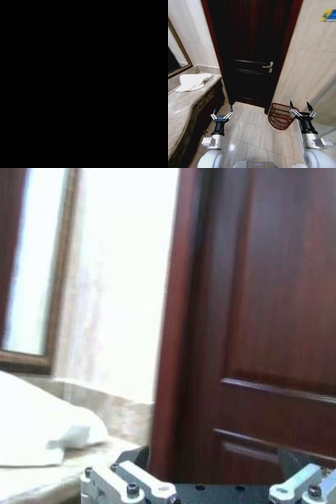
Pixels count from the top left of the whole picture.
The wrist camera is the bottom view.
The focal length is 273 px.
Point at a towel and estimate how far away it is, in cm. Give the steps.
Pixel: (16, 428)
Endpoints: (13, 466), (29, 383)
Apparent size = sqrt((29 - 13)**2 + (466 - 383)**2) = 85 px
Actual size ~ 19.9 cm
Depth = focal length * actual size / apparent size = 273 * 19.9 / 85 = 63.9 cm
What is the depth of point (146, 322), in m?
0.96
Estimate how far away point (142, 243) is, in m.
1.00
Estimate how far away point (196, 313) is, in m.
1.01
